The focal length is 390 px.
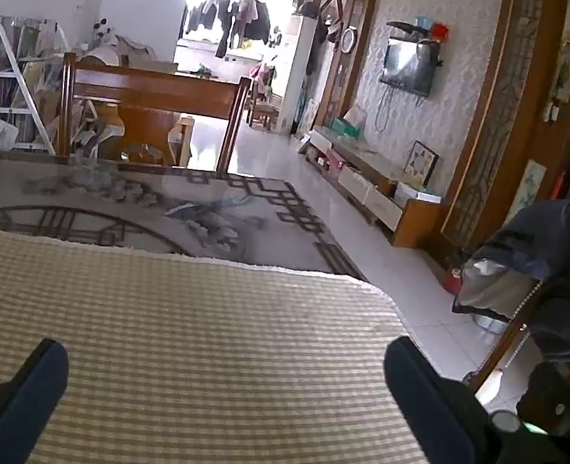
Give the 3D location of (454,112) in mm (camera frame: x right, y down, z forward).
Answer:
(1346, -912, 2739)

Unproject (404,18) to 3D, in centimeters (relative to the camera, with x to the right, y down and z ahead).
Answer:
(121.7, -201.4, 323.2)

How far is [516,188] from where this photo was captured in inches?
87.48

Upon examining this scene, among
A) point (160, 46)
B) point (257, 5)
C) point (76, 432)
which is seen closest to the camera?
point (76, 432)

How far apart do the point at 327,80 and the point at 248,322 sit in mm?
4594

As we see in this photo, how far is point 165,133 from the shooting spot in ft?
2.628

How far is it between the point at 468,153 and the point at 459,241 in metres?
0.622

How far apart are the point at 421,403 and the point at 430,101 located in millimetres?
3338

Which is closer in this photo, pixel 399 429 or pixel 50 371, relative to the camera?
pixel 50 371

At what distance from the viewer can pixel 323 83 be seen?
462.7 centimetres

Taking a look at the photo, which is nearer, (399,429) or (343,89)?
(399,429)

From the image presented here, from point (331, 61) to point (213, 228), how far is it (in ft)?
14.569

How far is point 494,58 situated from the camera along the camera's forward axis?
2249 mm

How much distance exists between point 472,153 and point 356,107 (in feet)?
5.855

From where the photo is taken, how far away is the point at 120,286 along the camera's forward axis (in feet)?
1.313

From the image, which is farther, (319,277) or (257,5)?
(257,5)

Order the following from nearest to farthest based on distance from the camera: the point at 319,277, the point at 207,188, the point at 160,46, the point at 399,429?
1. the point at 399,429
2. the point at 319,277
3. the point at 207,188
4. the point at 160,46

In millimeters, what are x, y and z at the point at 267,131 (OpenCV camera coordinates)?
(-210, -1345, 5102)

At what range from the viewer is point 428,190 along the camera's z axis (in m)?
2.879

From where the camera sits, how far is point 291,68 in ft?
16.206

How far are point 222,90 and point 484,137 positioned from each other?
2242 millimetres

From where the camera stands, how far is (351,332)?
0.450 m

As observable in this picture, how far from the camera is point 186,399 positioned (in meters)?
0.298
